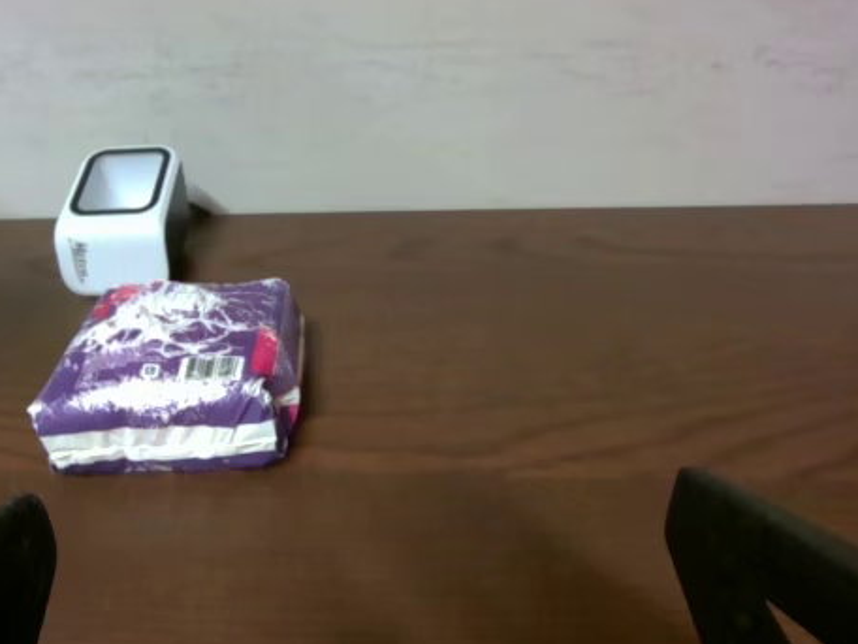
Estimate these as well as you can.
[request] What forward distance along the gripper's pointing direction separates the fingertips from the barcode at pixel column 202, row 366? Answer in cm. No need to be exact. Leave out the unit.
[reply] 20
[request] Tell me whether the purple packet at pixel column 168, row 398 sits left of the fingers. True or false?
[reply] True
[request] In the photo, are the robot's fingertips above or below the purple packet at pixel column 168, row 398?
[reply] Below
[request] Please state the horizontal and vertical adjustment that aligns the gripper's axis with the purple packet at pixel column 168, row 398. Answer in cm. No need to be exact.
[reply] left 9 / down 9
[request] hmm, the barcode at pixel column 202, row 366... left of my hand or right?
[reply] left
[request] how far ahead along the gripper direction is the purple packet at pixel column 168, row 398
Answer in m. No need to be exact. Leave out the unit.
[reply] 0.18
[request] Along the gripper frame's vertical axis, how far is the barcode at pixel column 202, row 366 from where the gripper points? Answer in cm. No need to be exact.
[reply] down 8
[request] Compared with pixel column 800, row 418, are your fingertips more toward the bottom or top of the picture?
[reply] Bottom
